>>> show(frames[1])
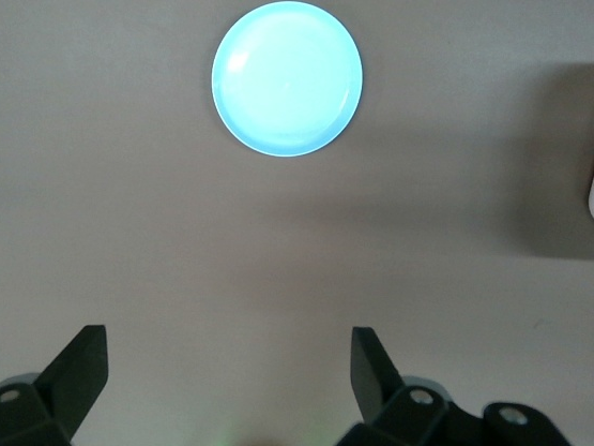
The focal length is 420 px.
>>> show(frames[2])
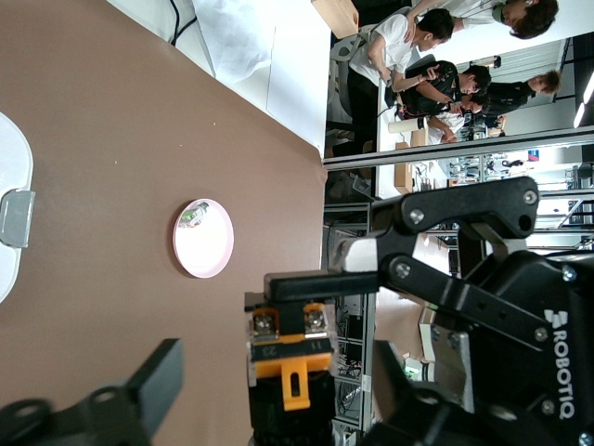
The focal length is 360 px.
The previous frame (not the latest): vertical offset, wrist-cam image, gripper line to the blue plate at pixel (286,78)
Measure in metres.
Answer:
0.174 up
